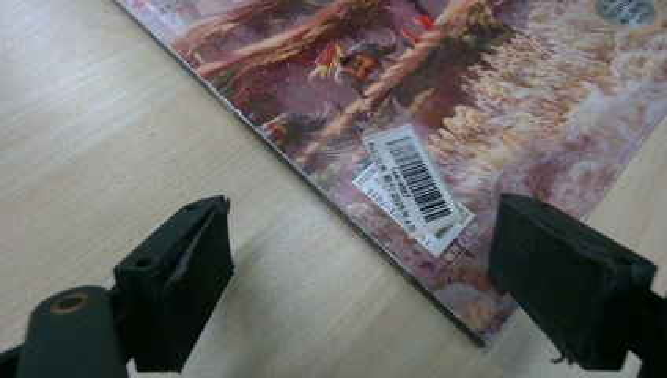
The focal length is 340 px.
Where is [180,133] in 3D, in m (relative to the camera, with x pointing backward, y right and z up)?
(-0.130, -0.058, 0.021)

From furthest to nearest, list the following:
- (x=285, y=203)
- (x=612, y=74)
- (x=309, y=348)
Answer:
(x=612, y=74)
(x=285, y=203)
(x=309, y=348)

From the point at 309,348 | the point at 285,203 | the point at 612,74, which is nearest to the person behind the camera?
the point at 309,348

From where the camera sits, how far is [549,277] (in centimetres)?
6.9

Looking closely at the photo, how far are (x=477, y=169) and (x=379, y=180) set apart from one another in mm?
34

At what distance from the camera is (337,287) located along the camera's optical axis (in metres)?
0.103

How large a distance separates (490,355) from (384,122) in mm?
81

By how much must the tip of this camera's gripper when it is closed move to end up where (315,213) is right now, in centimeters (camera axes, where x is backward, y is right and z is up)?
(-0.2, -1.6, -0.2)

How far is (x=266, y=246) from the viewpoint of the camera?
0.109m

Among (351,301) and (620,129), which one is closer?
(351,301)

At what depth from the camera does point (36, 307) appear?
57 millimetres

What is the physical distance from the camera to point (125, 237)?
0.110 meters

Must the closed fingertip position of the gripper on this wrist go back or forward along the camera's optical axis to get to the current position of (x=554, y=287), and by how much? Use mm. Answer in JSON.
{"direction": "back", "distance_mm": 44}

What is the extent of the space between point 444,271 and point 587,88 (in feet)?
0.326

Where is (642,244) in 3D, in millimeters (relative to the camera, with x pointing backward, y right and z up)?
(-110, 101, -18)

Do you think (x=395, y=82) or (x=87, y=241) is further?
(x=395, y=82)

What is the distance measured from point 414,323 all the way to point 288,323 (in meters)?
0.036

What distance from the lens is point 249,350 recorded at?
0.095 m

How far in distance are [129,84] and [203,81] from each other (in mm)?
35

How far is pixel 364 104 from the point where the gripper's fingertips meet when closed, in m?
0.041

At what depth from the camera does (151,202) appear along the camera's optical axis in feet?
0.382

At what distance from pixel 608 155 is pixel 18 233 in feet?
0.661

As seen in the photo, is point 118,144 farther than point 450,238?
Yes

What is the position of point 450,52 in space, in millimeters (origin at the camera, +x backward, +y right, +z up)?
(-142, 50, 57)

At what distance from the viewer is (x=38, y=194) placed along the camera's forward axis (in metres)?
0.117

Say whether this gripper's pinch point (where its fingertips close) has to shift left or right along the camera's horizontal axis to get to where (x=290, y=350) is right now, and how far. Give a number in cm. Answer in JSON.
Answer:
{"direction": "left", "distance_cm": 2.2}

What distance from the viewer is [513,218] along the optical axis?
8.0 cm
